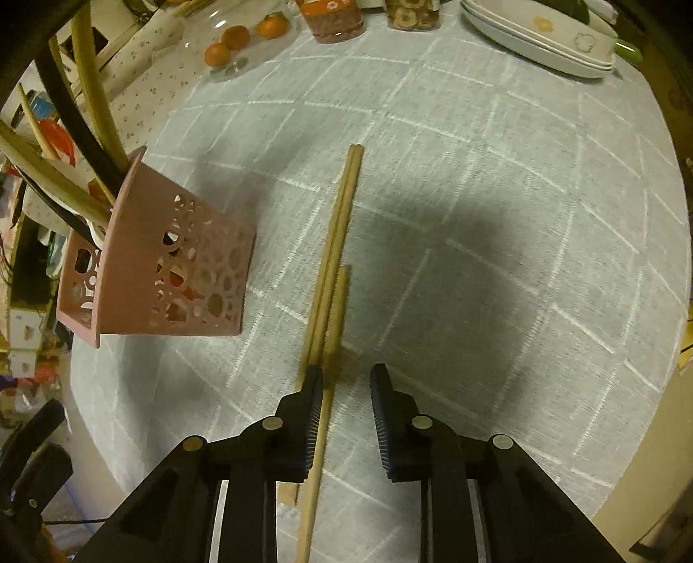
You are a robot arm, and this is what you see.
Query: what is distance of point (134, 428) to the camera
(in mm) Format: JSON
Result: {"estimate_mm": 185}
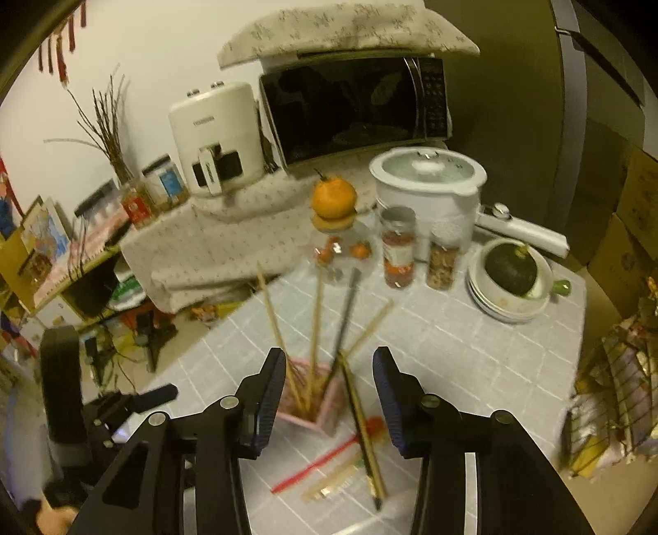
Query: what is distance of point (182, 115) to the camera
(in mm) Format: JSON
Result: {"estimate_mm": 431}
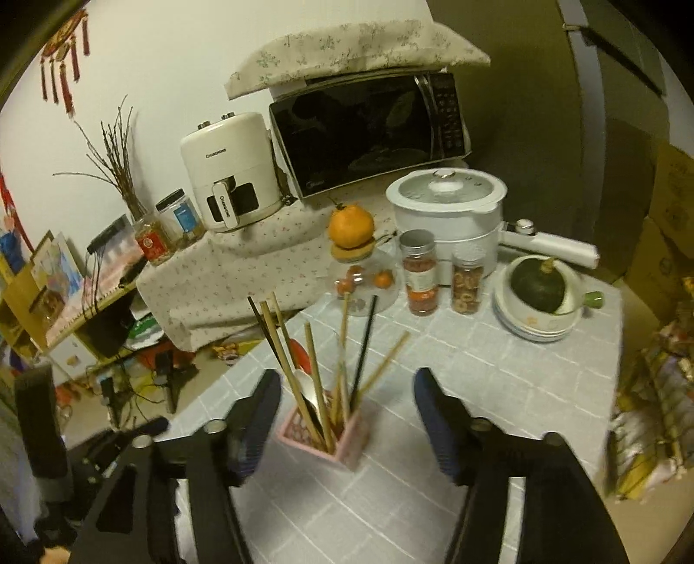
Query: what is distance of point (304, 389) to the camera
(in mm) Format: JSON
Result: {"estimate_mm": 288}
